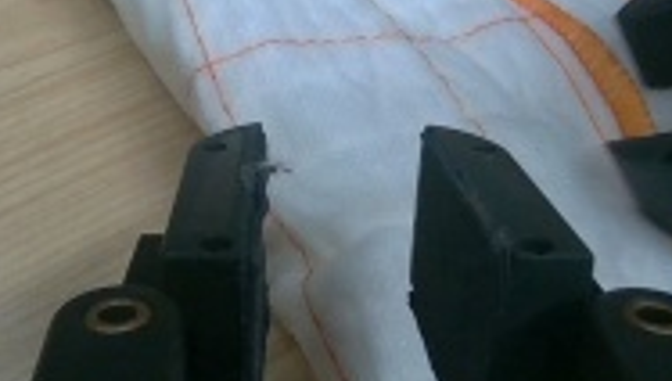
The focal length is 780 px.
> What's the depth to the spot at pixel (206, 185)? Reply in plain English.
From where the picture was taken, the spot at pixel (206, 185) is about 9.1 centimetres away.
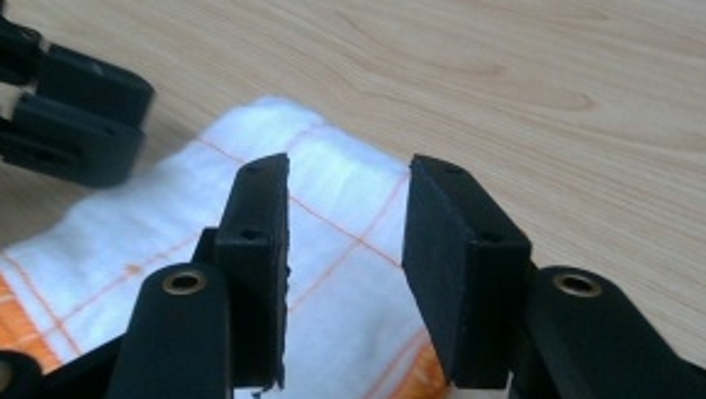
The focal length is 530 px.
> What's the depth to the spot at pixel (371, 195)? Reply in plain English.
From where the picture was taken, the spot at pixel (371, 195) is about 20.1 centimetres away.
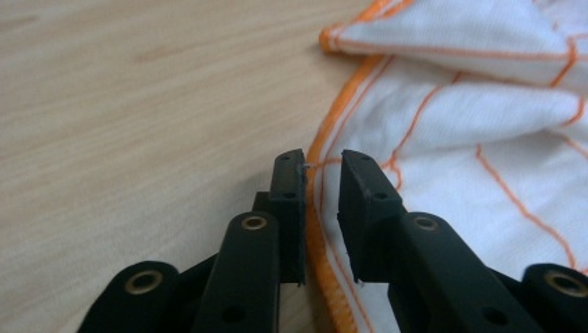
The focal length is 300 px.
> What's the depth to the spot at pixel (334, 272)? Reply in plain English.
From where the picture was taken, the spot at pixel (334, 272) is about 9.1 centimetres away.
